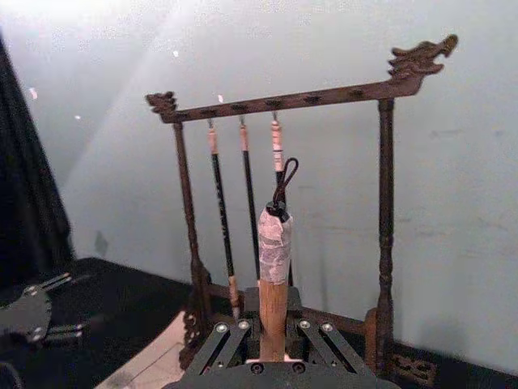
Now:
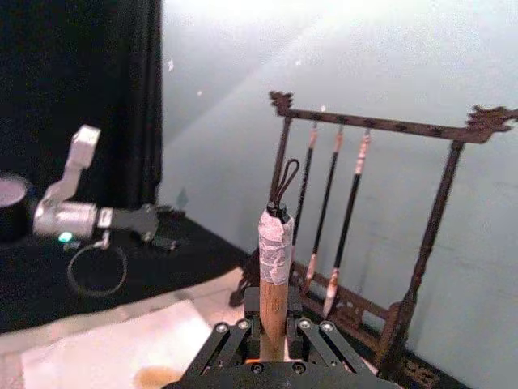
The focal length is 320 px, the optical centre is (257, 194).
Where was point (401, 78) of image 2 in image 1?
[295, 40]
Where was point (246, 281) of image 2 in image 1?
[192, 333]
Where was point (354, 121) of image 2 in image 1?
[255, 106]
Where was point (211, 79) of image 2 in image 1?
[85, 97]
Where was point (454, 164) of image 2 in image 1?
[389, 128]
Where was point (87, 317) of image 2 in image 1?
out of view
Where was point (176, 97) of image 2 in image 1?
[53, 129]
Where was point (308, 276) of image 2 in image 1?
hidden
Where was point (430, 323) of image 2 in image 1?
[408, 306]
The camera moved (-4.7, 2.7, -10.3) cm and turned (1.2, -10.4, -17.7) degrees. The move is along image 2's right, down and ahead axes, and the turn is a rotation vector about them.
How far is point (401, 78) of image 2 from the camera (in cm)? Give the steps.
In image 1: (295, 40)
Lens distortion: small
Without the rotation = (295, 40) rotated by (-1.2, 10.4, 17.7) degrees = (401, 69)
Disparity in y = 69 - 78 = -9 px, too small to triangulate
Estimated depth ≈ 50.1 cm
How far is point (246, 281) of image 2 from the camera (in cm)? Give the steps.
In image 1: (192, 333)
Lens distortion: small
Without the rotation = (192, 333) rotated by (-1.2, 10.4, 17.7) degrees = (211, 319)
Disparity in y = 319 - 281 = 38 px
Pixels from centre = 319 - 194 = 125 px
Depth = (focal length * move down - pixels from centre * move ahead) / disparity = (320 * 2.7 - 125 * (-10.3)) / 38 = (864 - (-1287.5)) / 38 = 2151.5 / 38 = 56.6 cm
